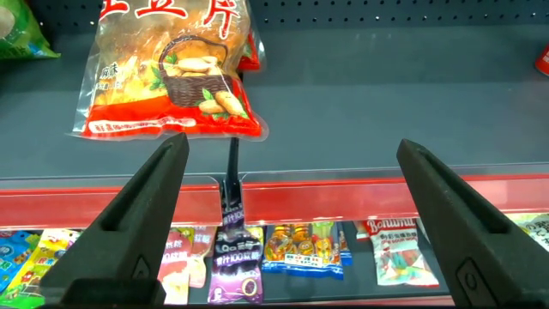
Q1. Of point 330,179 and point 422,57, which has the smaller depth?
A1. Point 330,179 is closer to the camera.

Q2. Which is farther out, point 228,173 or point 331,239?
A2. Point 331,239, it's more distant.

Q3. Distance of point 410,257 from the lens?
A3. That's 0.577 m.

Q4. distance camera point 229,175
A4. It's about 0.250 m away.

Q5. What is the depth value of point 261,202?
A5. Roughly 0.241 m.

Q6. how far is point 410,257 from point 331,239 in real life
A6. Just about 0.167 m.

